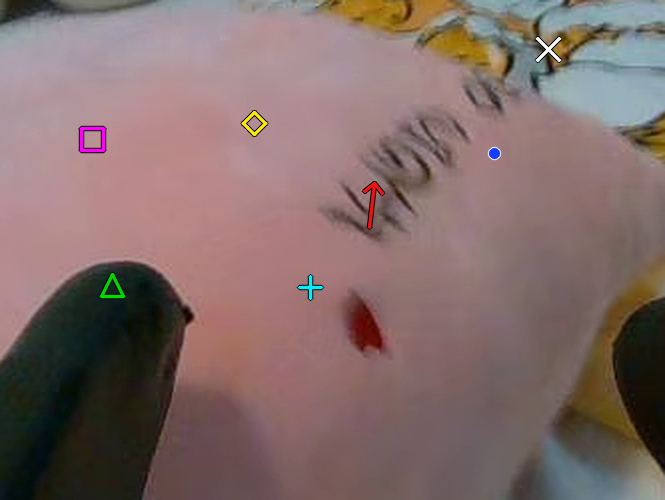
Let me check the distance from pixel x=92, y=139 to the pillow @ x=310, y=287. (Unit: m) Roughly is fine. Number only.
0.06
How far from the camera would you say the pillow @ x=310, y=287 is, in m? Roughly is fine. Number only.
0.15
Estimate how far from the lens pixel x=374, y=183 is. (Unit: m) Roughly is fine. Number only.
0.18
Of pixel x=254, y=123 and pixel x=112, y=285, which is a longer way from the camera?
pixel x=254, y=123
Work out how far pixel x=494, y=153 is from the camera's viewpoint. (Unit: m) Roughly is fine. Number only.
0.21
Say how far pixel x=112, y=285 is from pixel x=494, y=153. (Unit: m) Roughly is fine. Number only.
0.13
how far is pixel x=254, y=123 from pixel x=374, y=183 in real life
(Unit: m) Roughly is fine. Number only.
0.03
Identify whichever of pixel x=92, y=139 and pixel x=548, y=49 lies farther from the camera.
pixel x=548, y=49
